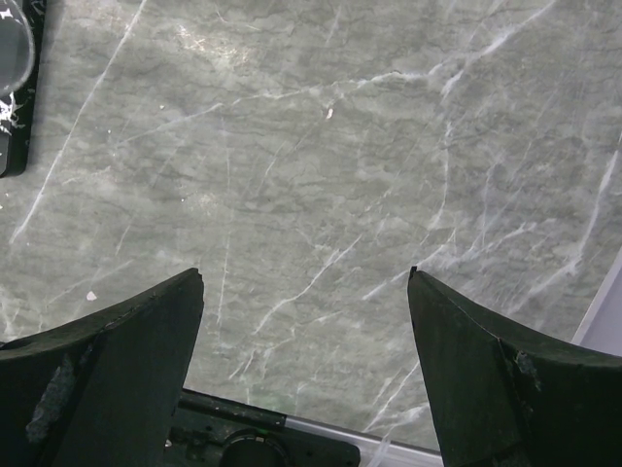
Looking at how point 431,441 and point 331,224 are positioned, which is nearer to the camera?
point 331,224

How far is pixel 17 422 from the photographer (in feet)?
0.199

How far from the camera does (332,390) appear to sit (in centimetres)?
36.0

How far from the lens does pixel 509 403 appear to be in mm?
68

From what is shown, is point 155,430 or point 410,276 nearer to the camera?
point 155,430

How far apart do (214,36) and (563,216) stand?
0.305 m

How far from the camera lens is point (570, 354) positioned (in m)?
0.068

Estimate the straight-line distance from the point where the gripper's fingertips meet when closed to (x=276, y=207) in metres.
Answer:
0.170

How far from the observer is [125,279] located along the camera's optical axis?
13.24 inches

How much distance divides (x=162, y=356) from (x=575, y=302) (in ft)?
1.131

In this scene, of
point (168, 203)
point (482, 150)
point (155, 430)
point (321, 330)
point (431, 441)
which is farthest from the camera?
point (431, 441)

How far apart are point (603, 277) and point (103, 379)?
1.226ft

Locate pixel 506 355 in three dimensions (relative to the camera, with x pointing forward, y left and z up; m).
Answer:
(0.071, -0.035, -0.023)

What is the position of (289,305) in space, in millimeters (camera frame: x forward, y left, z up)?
(337, 26, -66)

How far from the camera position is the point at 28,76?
0.284 m

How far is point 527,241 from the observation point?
1.029ft

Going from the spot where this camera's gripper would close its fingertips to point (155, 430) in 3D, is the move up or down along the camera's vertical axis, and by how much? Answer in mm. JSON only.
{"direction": "down", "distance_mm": 37}

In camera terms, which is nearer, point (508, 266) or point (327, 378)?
point (508, 266)

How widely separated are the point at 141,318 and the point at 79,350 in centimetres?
2.4

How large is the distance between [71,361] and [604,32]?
35.8cm

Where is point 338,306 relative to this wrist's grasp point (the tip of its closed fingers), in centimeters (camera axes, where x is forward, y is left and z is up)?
(18.7, -2.3, -4.8)

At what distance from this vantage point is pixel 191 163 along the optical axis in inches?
12.02

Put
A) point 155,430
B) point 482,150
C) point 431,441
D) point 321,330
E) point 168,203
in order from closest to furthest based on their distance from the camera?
point 155,430
point 482,150
point 168,203
point 321,330
point 431,441

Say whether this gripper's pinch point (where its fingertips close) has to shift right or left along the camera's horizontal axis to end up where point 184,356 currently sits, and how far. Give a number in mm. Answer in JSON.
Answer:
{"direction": "left", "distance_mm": 40}

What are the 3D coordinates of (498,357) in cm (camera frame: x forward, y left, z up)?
(7.3, -3.5, -2.4)

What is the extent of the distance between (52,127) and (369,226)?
0.266 metres

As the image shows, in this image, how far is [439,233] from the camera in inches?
12.36
